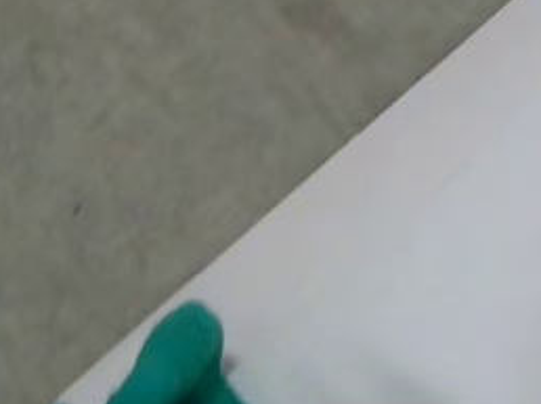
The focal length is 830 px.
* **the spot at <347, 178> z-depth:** 61.8 cm
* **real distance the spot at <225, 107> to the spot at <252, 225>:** 9.7 cm
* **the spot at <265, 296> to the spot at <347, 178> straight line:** 12.4 cm
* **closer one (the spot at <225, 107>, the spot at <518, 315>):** the spot at <518, 315>
